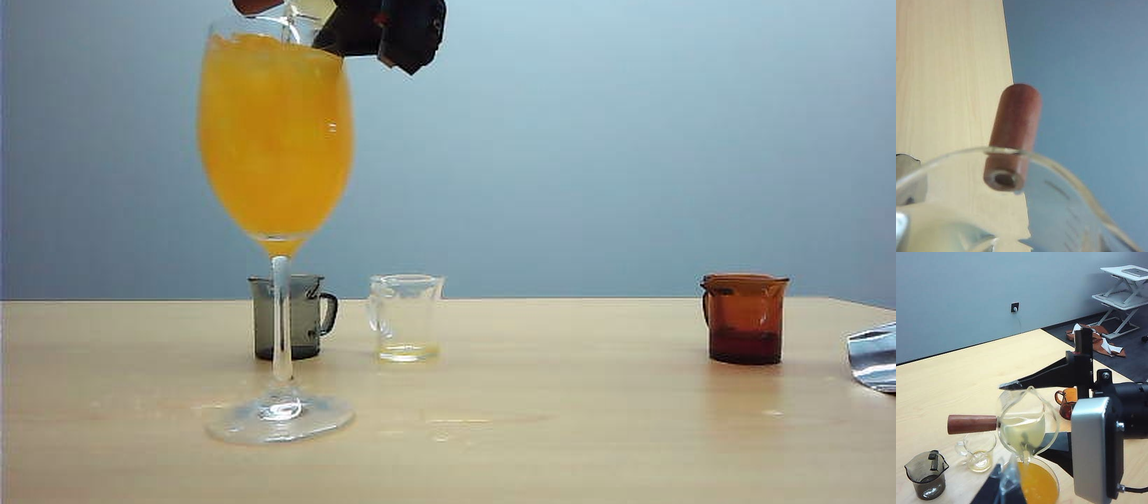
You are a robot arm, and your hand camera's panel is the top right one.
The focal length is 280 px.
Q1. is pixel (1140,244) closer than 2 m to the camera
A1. yes

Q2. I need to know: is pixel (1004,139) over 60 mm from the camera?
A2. yes

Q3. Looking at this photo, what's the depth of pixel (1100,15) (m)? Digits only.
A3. 1.822

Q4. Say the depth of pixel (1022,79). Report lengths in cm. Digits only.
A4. 203.4

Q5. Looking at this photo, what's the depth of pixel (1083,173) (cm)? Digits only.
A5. 159.6

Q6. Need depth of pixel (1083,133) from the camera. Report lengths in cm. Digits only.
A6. 166.2

